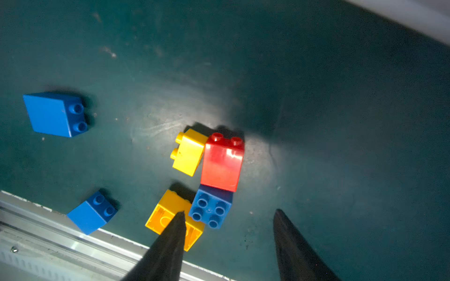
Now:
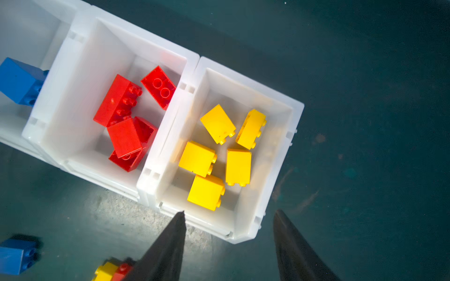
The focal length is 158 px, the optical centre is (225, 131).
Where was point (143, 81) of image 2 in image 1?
out of view
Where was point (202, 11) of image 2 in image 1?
out of view
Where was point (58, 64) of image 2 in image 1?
out of view
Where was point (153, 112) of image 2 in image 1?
out of view
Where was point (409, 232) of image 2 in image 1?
out of view
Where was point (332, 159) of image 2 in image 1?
out of view
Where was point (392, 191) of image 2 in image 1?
out of view
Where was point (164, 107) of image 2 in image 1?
out of view
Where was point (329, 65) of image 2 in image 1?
out of view
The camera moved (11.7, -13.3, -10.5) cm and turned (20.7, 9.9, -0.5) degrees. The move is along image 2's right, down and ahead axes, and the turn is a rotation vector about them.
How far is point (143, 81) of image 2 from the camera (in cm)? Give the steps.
Match in image 1: out of view, so can't triangulate
Depth by eye ≈ 21.3 cm
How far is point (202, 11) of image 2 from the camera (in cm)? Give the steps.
Match in image 1: out of view, so can't triangulate
Depth by eye ≈ 24.4 cm
